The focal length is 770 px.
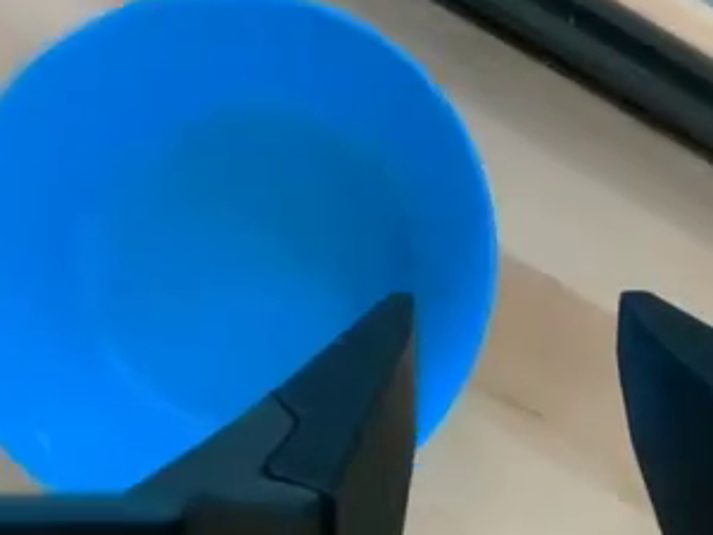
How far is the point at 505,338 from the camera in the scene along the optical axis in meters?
0.22

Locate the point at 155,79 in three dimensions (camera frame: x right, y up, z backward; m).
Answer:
(-0.047, 0.045, -0.190)

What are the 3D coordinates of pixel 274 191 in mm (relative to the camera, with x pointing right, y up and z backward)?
(-22, 21, -216)

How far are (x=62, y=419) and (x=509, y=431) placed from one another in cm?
11.2

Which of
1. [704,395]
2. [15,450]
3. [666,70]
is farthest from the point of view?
[666,70]

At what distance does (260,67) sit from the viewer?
0.19 m

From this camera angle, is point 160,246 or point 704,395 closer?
point 704,395

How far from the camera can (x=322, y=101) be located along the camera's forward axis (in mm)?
198

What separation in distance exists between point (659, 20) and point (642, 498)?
0.438 ft

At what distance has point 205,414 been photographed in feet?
0.71

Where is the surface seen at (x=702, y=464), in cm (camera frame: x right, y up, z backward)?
(3.6, -2.1, -7.9)

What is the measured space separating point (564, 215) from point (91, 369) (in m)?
0.13

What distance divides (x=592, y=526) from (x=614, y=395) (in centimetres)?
3.6

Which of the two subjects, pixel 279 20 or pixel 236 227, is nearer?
pixel 279 20

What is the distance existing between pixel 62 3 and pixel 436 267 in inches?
5.22

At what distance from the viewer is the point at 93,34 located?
0.581ft

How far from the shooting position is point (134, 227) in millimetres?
215

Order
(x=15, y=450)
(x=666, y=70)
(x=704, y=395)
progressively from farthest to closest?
(x=666, y=70), (x=15, y=450), (x=704, y=395)

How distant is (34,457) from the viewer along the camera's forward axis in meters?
0.18

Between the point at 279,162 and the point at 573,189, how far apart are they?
0.274 ft

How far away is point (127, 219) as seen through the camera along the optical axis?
214mm

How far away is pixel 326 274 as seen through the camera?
217 mm

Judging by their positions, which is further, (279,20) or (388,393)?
(279,20)
